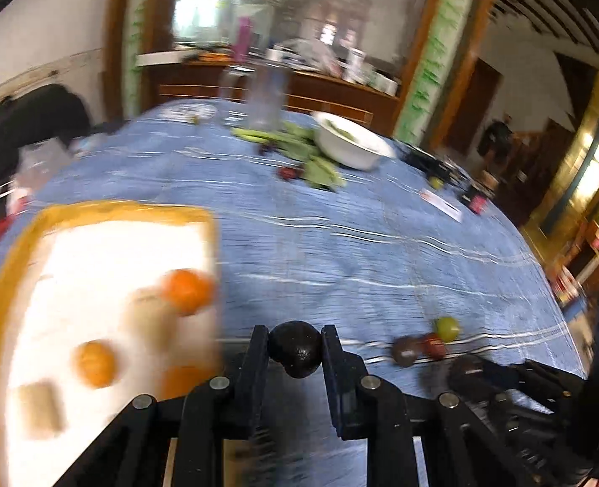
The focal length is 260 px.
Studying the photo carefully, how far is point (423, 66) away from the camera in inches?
38.09

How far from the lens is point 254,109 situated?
0.430 metres

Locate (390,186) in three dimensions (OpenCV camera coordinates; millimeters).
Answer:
(156, -99, 421)

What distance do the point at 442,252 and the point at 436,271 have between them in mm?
49

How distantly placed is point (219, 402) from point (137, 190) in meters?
0.299

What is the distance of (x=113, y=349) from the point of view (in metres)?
0.143

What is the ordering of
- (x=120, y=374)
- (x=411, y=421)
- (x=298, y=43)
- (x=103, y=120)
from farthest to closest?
(x=103, y=120), (x=298, y=43), (x=120, y=374), (x=411, y=421)

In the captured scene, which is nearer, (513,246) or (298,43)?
(513,246)

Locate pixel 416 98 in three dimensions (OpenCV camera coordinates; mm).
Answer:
(599, -762, 1091)

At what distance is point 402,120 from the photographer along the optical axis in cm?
118.8

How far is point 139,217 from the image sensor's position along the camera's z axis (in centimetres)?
21.0

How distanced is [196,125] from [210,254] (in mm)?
386

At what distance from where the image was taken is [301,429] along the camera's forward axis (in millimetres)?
139

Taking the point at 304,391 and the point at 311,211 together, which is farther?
the point at 311,211

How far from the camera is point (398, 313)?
227 millimetres

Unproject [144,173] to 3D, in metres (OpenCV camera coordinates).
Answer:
(-0.214, -0.102, 0.306)

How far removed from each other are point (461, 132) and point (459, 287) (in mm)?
4785

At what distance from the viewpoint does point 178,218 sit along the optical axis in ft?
0.723

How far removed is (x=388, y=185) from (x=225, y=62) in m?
0.938

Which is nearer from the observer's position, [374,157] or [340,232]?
[340,232]

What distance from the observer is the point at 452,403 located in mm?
58

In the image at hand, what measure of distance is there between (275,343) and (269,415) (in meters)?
0.073

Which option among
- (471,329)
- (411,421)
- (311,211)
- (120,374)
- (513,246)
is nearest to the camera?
(411,421)
